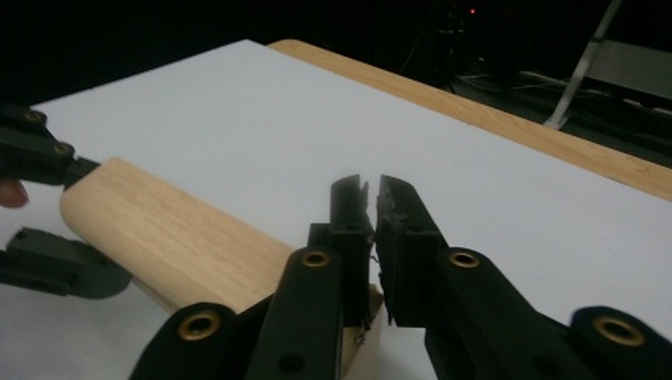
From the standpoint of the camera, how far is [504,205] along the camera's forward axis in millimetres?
295

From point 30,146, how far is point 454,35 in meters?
1.877

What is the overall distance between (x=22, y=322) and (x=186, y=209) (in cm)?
17.8

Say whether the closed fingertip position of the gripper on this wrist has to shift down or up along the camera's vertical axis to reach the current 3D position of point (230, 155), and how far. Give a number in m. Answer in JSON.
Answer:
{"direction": "up", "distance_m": 0.040}

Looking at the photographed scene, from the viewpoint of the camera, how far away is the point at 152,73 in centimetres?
47.9

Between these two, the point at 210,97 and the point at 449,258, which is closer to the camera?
the point at 449,258

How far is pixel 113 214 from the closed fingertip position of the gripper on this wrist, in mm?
89

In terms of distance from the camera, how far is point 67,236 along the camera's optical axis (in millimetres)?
260

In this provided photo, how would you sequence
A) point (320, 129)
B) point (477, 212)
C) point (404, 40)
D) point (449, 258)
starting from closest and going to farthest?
1. point (449, 258)
2. point (477, 212)
3. point (320, 129)
4. point (404, 40)

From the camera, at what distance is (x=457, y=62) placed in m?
1.832

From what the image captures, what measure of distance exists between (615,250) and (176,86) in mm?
499

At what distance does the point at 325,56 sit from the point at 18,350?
0.523 meters

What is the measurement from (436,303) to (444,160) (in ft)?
0.951

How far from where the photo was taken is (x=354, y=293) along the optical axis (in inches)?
3.12

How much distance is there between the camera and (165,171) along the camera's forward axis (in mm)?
321

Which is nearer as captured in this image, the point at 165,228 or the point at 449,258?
the point at 449,258

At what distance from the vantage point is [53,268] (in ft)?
0.400

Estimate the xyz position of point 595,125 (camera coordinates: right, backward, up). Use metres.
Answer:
(1.180, -1.553, 0.290)

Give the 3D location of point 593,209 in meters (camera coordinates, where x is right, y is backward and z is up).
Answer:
(0.221, -0.293, -0.017)

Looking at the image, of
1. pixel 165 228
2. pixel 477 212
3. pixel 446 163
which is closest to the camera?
pixel 165 228

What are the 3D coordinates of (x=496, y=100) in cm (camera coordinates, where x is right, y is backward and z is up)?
(79.7, -169.4, 44.1)

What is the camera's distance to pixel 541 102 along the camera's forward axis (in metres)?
1.688

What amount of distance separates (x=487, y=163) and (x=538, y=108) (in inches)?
62.21

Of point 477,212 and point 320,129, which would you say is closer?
point 477,212

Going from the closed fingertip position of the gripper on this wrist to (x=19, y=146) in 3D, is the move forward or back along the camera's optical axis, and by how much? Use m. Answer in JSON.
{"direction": "forward", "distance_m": 0.030}

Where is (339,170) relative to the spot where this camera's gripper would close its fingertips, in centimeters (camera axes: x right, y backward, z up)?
(-0.4, -21.5, 2.5)

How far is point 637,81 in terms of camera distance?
1.300 metres
